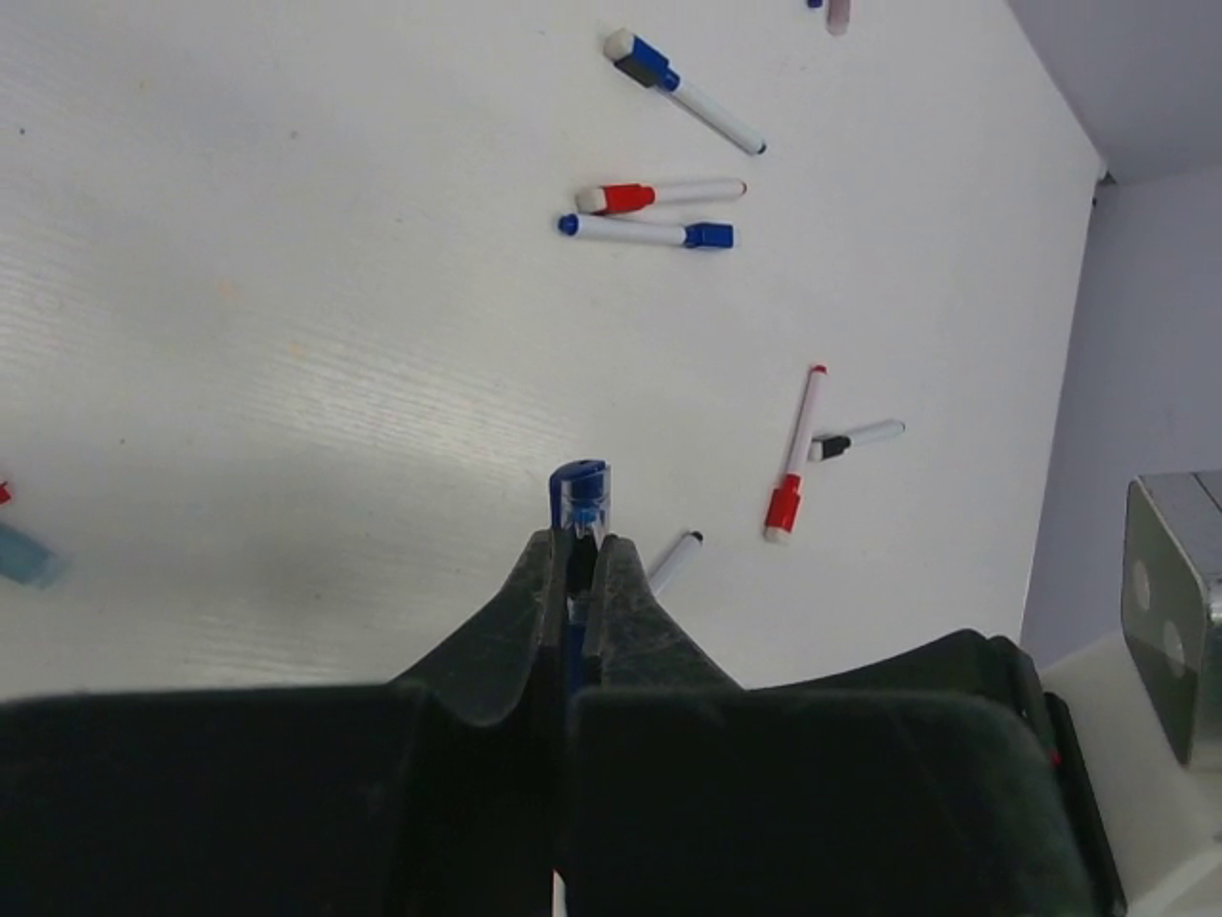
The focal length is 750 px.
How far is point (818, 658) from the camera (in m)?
0.48
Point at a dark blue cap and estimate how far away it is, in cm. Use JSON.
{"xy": [701, 234], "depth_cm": 37.5}
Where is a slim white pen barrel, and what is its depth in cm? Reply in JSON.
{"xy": [690, 96], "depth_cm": 36.8}
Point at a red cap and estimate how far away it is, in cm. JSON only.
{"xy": [783, 511], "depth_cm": 43.7}
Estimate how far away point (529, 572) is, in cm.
11.9
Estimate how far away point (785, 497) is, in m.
0.44
